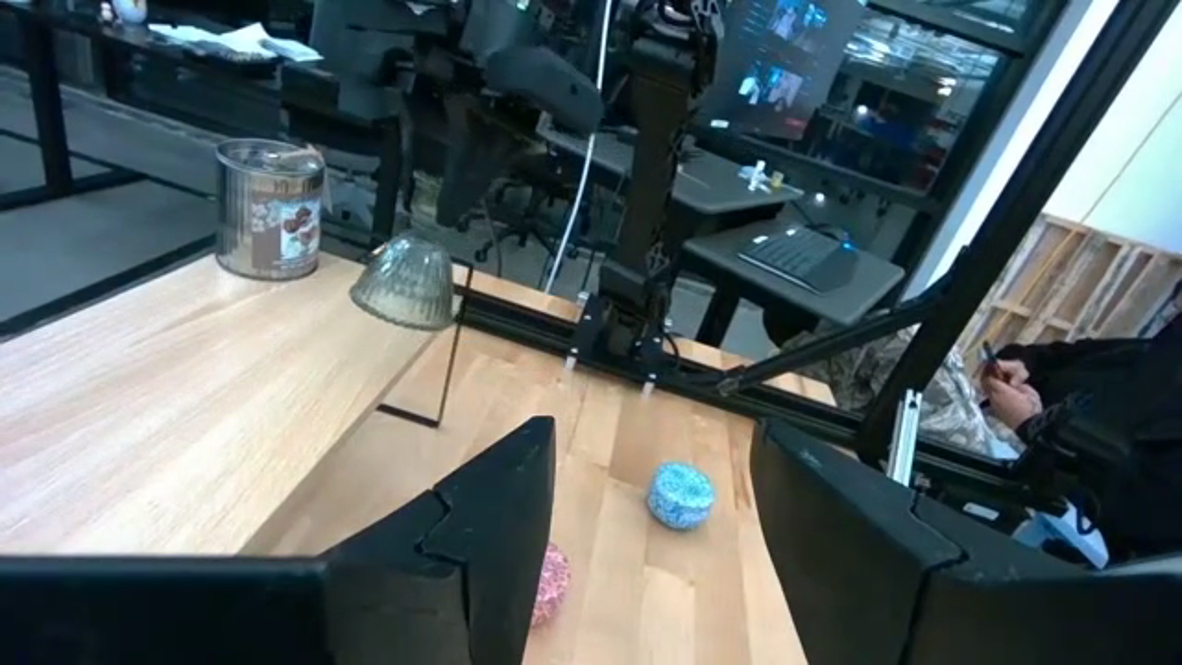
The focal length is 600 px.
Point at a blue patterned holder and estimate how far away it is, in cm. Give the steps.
Position in the image: (678, 490)
Edge pixels: (666, 525), (695, 467)
Apparent size = √((695 − 666)² + (525 − 467)²) = 65 px
Real size ≈ 6.5 cm
Depth = focal length × real size / apparent size = 600 × 6.5 / 65 = 60.0 cm
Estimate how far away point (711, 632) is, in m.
0.485
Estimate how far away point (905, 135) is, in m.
3.505
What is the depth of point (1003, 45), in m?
3.245
